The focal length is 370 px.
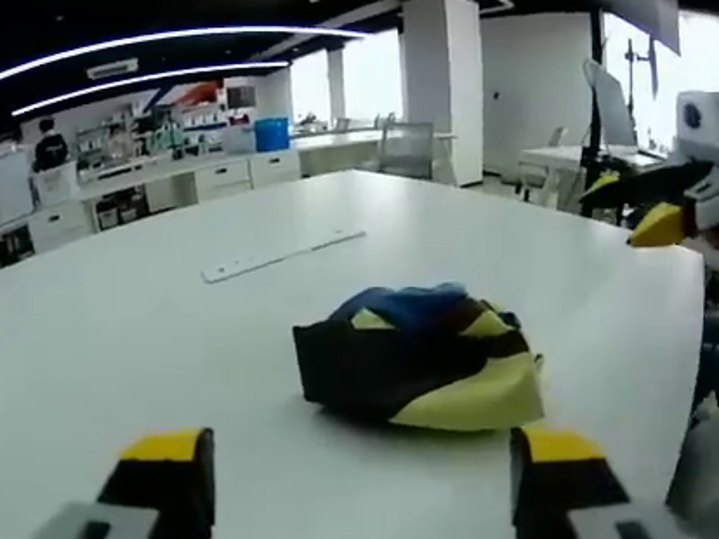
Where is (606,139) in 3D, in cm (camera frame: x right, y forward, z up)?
(63.3, 74.4, 33.7)

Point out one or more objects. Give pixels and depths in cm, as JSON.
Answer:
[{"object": "thin pale flat strip", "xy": [280, 254], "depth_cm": 60.2}, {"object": "wide white counter", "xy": [132, 339], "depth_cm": 37.6}]

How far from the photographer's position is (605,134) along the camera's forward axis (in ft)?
2.425

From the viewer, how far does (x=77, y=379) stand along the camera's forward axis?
300mm

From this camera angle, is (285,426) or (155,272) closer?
(285,426)

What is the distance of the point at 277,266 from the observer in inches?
22.03

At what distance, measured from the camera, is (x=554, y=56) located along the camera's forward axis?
11.919ft

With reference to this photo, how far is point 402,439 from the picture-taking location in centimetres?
24.6

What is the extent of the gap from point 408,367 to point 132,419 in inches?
9.55

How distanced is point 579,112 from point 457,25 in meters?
1.831

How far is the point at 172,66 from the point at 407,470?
6.852m

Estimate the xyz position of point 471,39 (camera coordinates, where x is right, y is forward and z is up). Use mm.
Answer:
(1399, 3797, 2890)

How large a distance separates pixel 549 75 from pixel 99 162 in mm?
6373

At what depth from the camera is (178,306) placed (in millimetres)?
451

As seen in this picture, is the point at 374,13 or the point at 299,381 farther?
the point at 374,13

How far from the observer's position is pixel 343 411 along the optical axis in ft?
0.898

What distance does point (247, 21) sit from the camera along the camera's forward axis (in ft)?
14.097

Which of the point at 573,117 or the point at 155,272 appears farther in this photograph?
the point at 573,117
